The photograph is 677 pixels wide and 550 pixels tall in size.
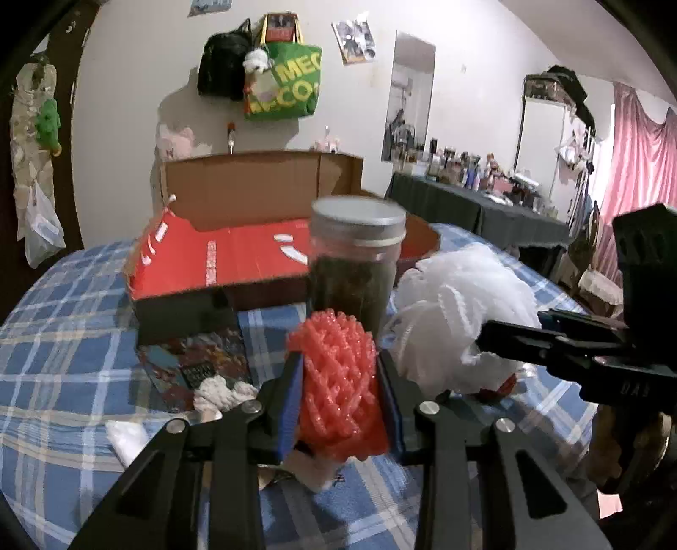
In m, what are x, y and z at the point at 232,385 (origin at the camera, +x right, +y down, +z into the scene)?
(-0.073, 0.063, 0.159)

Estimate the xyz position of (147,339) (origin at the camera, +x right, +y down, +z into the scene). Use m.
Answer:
(-0.113, 0.028, 0.121)

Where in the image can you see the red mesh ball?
[337, 381]

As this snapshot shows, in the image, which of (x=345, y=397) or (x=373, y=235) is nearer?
(x=345, y=397)

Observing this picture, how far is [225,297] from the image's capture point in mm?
167

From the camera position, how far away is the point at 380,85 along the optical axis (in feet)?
3.467

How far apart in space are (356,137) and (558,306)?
1.261 meters

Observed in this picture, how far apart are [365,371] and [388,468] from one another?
0.084 meters

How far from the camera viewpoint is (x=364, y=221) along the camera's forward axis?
0.130 meters

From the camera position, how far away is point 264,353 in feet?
0.693

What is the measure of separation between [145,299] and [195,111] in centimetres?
118.2

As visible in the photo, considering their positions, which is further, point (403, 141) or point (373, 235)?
point (403, 141)

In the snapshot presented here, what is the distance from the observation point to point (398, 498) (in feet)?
0.384

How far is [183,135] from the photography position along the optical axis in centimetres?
86.7

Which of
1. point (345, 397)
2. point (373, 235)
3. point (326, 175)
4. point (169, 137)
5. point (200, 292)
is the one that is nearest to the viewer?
point (345, 397)

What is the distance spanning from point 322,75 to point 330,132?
0.322 m

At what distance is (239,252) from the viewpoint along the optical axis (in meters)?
0.359

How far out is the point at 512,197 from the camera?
52.44 inches
